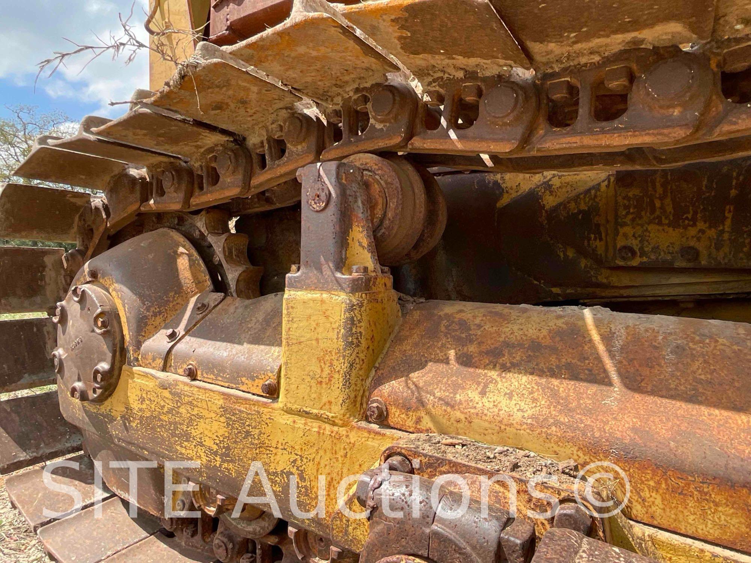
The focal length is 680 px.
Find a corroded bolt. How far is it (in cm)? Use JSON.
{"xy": [670, 79], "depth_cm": 83.4}
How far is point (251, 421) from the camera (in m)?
1.123
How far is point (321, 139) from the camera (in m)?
1.185
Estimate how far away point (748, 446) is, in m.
0.778
